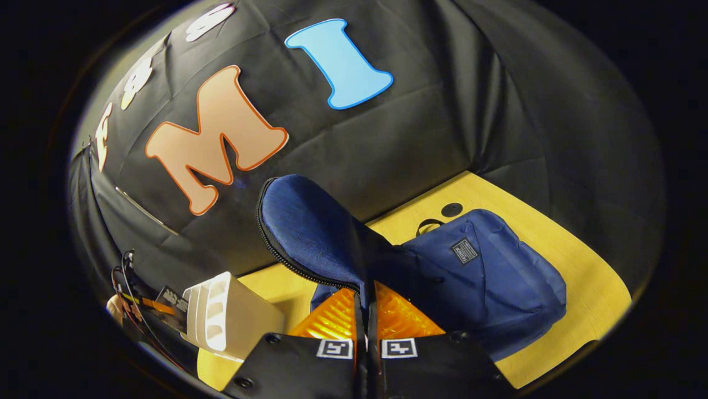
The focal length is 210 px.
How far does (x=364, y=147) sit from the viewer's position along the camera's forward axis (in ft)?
1.58

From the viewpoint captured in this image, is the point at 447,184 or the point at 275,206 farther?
the point at 447,184

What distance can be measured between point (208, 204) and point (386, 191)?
20.32 inches

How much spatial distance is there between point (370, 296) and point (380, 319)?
0.02 meters

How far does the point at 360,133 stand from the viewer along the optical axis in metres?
0.46

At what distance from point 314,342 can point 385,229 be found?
506 millimetres

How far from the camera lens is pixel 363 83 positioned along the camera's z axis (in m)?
0.40

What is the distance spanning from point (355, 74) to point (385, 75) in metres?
0.07

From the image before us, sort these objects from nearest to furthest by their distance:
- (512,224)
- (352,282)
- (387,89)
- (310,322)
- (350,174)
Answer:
1. (310,322)
2. (352,282)
3. (512,224)
4. (387,89)
5. (350,174)

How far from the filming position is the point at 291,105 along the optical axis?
406 millimetres

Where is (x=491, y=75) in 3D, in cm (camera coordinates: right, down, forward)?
(38.7, -41.2, 36.4)

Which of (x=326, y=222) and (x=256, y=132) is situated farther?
(x=256, y=132)

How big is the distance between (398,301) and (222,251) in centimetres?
69.4

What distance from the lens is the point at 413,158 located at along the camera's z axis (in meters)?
0.51

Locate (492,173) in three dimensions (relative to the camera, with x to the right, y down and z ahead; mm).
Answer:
(453, -98, 540)

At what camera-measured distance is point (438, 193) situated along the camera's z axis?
1.881ft

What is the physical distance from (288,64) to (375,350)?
0.56 m

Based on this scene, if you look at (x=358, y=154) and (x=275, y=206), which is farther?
(x=358, y=154)

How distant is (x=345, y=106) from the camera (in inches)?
16.68

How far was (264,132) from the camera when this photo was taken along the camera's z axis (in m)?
0.42

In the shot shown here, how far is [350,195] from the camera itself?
0.54 m

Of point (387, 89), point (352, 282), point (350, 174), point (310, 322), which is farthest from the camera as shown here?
point (350, 174)

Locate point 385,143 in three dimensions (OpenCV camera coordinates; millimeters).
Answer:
(77, -160, 481)
